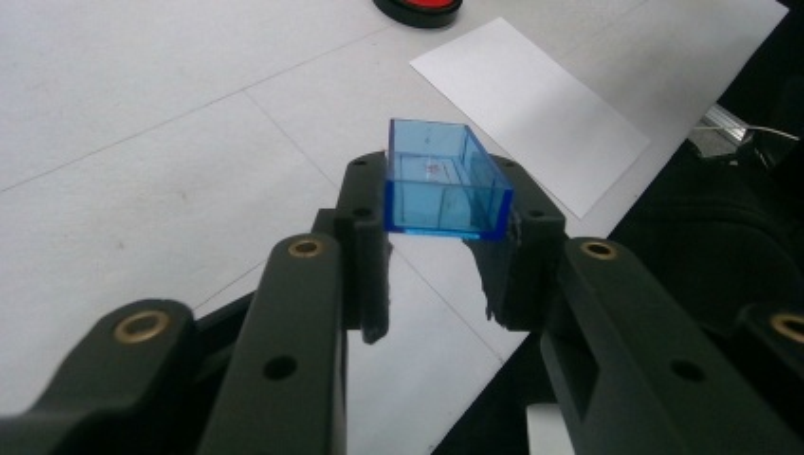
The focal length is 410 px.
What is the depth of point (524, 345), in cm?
20.9
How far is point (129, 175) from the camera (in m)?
0.19
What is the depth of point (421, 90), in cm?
26.4
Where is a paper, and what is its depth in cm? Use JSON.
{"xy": [545, 118], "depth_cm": 27.9}
